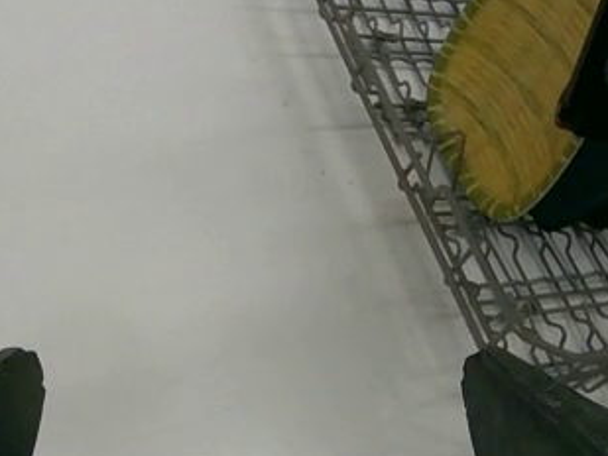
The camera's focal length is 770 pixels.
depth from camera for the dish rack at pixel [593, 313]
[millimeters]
It's about 609 mm away.
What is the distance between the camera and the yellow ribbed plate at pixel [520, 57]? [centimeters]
Roughly 56.7 cm from the viewpoint.
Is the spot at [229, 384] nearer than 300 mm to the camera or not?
No.
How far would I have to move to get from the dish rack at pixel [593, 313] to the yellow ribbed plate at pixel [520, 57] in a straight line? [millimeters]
Close to 208 mm.
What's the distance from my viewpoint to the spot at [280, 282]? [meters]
Looks like 0.529 m.
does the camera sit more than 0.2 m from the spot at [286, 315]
Yes.
